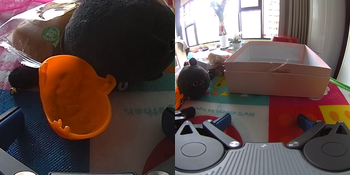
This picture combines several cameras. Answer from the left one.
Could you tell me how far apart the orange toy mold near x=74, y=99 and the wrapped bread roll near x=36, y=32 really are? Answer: Approximately 7.1 centimetres
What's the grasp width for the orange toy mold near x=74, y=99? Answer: Approximately 4.6 centimetres
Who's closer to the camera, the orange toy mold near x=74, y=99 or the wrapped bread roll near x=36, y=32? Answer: The orange toy mold
